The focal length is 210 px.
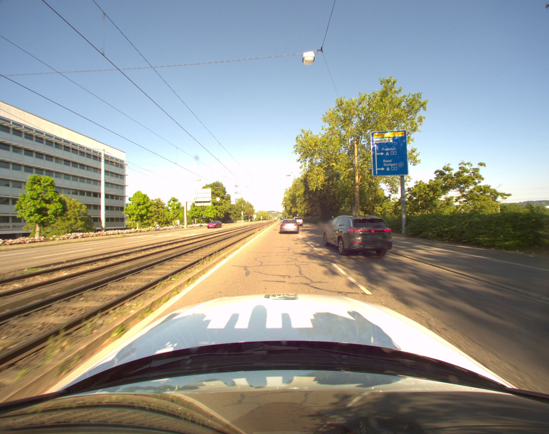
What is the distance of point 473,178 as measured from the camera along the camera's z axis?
61.0 feet

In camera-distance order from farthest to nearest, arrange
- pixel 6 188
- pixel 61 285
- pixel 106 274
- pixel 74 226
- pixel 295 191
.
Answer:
pixel 295 191
pixel 6 188
pixel 74 226
pixel 106 274
pixel 61 285

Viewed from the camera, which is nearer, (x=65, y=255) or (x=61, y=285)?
(x=61, y=285)

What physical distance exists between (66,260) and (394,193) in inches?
1234

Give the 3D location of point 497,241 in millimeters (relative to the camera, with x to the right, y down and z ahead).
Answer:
(9152, 1066, 8568)

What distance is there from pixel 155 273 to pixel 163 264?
1421 millimetres

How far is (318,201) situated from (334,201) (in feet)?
27.2

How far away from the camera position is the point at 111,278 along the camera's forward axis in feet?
18.8

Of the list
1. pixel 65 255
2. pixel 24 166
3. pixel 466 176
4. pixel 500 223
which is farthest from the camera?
pixel 24 166

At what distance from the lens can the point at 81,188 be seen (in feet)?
175

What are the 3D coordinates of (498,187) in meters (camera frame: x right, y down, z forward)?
(20.66, -2.60, 19.32)

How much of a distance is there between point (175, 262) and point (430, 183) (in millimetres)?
24229

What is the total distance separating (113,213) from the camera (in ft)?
207

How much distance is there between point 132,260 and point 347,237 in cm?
884

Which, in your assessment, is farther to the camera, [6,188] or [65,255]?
[6,188]

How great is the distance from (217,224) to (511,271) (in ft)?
136

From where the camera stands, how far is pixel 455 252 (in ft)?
26.9

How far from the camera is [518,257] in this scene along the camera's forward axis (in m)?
6.96

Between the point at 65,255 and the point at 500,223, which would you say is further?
the point at 65,255

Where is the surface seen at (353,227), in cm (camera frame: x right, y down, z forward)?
(271, 43, 739)

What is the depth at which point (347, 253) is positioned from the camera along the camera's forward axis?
7708 mm

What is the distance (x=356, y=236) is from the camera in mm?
7006

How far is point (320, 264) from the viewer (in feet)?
22.1
